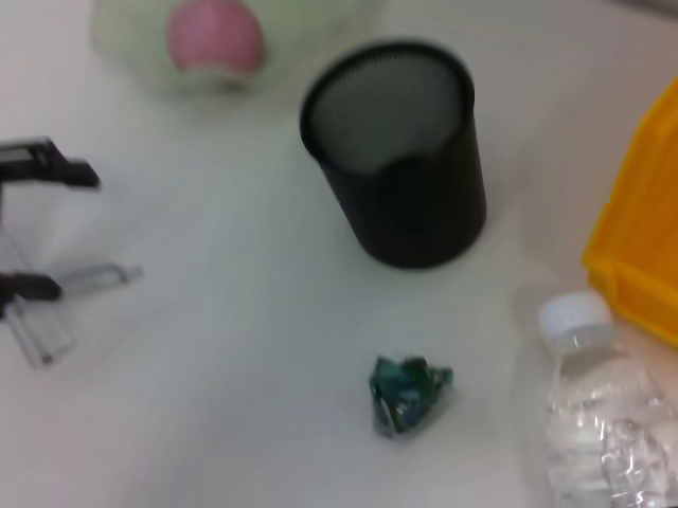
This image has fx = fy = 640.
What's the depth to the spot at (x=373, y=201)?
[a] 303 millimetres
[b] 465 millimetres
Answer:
a
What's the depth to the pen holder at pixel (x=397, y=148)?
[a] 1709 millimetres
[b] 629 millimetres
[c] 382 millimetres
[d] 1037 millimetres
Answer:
c
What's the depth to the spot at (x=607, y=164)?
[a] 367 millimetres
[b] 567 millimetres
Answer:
a
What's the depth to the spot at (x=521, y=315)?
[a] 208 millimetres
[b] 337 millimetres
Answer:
b
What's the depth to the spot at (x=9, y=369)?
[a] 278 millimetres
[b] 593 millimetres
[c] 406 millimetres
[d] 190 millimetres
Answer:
c
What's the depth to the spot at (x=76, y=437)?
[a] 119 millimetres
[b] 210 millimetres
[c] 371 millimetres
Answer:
c
